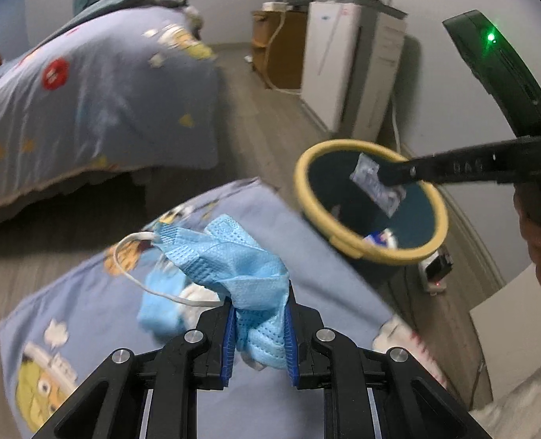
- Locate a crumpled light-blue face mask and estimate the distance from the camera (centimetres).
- 237,261, 11.2 centimeters
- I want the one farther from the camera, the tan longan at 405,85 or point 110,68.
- I don't see the tan longan anywhere in the frame.
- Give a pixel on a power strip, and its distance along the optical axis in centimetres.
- 435,269, 47.9 centimeters
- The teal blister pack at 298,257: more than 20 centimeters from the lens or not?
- I can't find the teal blister pack in this picture.
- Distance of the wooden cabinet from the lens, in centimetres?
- ~110.7 centimeters
